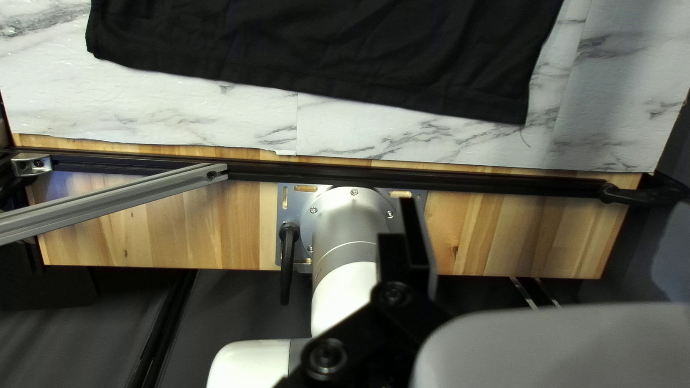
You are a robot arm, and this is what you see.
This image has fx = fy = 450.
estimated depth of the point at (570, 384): 65 mm
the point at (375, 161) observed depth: 539 mm
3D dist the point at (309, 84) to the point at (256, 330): 308 mm
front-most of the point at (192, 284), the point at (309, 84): the point at (309, 84)
